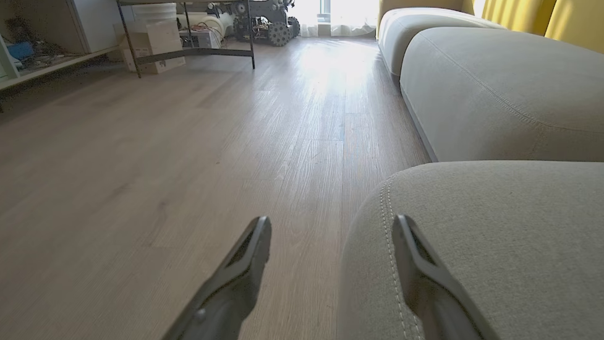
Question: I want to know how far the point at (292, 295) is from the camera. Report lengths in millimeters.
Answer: 612 mm

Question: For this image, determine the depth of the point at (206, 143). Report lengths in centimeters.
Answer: 122.1 cm

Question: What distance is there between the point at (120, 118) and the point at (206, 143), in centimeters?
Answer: 54.2 cm

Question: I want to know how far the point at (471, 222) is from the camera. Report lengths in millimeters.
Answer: 258 mm

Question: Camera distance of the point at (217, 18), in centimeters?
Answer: 302.6 cm

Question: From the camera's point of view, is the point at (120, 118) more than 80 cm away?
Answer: yes

